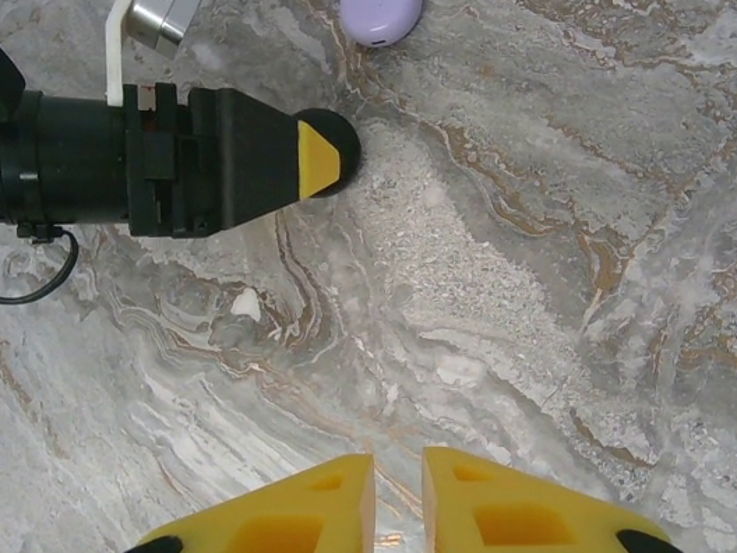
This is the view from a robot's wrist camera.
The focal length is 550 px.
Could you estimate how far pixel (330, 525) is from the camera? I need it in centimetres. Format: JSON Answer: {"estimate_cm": 6.7}
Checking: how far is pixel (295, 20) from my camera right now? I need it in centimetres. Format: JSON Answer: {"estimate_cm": 35.1}
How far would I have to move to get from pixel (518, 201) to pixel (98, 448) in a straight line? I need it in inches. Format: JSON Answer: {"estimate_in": 11.7}
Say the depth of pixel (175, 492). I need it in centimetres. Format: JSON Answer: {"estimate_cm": 32.3}
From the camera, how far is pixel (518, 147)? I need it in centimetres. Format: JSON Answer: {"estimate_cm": 27.7}
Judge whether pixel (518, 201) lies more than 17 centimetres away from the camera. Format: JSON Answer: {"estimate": true}
